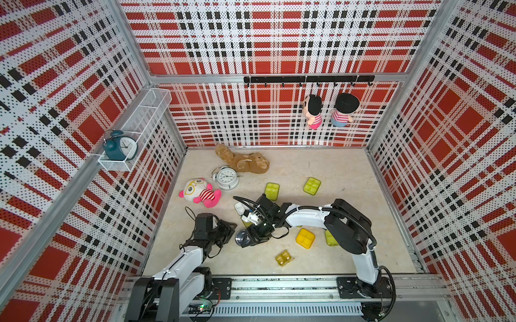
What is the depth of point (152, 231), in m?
0.95
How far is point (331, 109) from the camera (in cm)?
108.4
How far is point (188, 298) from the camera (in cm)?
55.1
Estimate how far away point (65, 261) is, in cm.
54.8
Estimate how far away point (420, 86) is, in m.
0.87
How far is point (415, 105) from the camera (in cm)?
89.5
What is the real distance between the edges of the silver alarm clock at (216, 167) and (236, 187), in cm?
16.2
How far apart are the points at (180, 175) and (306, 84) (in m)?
0.84
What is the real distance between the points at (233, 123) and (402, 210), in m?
1.02
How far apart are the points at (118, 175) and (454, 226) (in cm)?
125.3
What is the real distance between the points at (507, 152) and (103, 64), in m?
1.29
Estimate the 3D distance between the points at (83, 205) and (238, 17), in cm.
83.3
